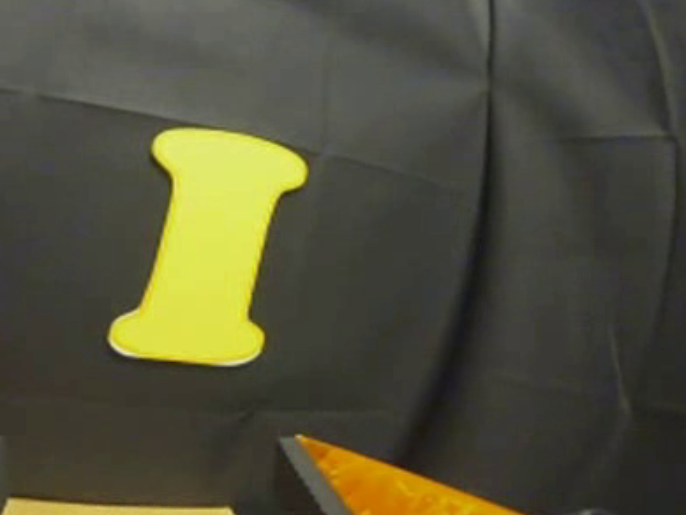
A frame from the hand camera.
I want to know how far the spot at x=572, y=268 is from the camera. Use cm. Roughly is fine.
70cm.

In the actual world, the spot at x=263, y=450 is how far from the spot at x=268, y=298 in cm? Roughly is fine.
21cm.

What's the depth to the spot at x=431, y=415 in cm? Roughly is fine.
72cm.

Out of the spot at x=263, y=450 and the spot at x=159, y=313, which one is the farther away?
The spot at x=263, y=450.

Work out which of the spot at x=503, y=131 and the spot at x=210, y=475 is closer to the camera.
The spot at x=210, y=475.

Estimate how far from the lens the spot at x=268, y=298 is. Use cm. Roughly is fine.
59cm.

